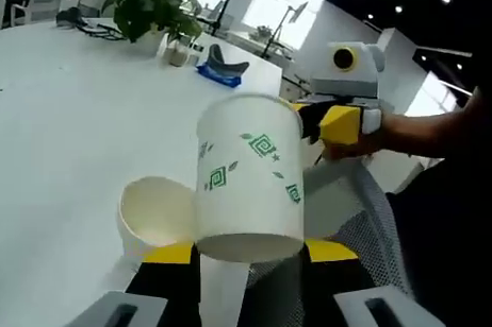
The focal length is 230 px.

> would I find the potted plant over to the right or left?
left
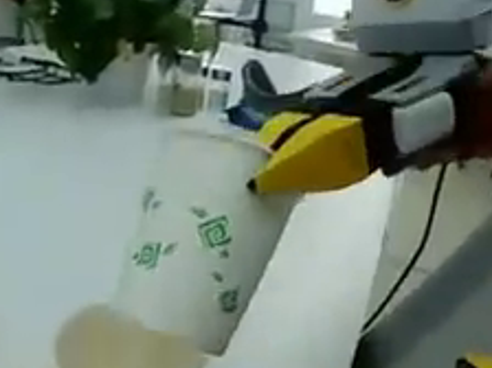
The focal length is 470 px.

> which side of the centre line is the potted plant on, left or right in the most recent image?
left
